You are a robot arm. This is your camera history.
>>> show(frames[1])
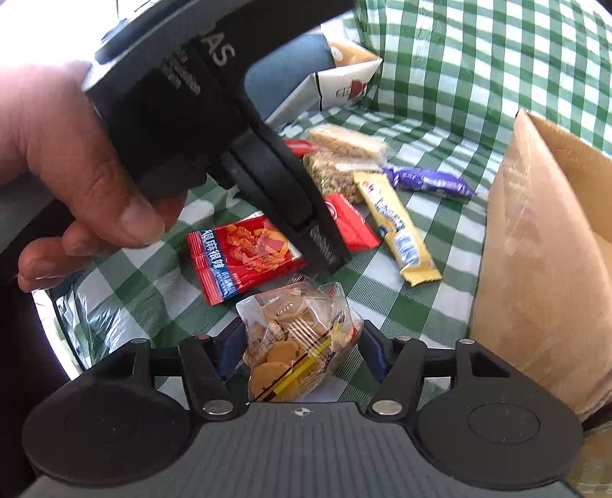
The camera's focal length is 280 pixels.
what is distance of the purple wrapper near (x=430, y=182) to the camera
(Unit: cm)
30.3

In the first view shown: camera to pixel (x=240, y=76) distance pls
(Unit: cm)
6.9

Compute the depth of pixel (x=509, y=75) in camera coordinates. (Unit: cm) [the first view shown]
34.1

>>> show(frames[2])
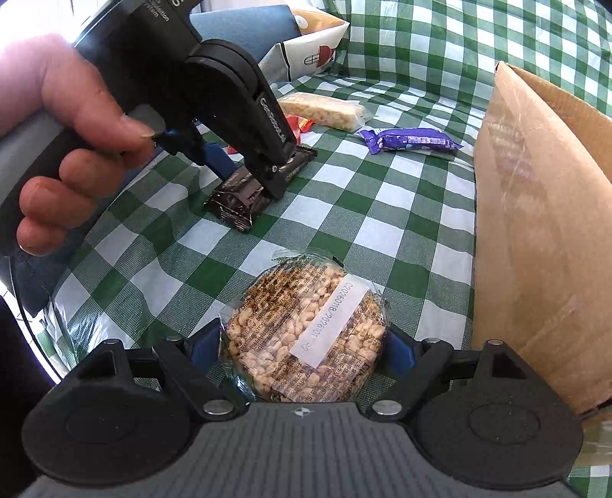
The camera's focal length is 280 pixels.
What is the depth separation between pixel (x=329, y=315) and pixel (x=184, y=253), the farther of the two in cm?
8.9

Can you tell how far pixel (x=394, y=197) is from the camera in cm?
24.8

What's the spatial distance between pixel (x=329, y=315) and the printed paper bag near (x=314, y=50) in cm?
45.4

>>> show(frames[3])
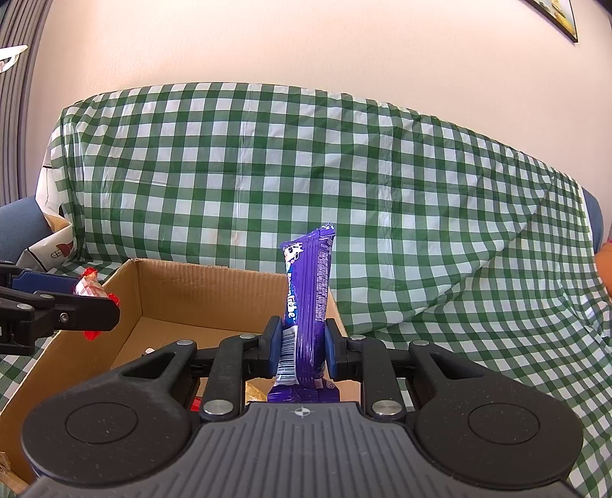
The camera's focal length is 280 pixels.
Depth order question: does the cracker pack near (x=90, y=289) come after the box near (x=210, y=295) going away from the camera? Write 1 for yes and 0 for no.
0

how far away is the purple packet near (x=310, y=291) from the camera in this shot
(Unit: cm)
14.2

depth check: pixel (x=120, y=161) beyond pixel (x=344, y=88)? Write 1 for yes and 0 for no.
0

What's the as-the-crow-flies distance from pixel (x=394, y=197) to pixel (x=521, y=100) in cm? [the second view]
14.6

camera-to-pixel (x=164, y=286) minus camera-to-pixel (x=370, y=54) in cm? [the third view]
-27.4

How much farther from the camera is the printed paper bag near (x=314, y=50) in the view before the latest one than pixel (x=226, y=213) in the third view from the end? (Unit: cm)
11.2

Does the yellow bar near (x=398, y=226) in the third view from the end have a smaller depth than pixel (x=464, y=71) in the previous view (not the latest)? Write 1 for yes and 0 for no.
1

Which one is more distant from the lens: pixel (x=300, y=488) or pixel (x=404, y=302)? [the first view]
pixel (x=404, y=302)

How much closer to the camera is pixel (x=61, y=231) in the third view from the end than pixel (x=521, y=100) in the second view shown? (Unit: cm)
5.7

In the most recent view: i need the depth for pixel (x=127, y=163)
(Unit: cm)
51.7

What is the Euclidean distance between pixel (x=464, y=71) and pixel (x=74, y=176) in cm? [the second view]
53.8

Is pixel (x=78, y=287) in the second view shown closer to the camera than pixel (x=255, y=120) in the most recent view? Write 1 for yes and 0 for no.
1

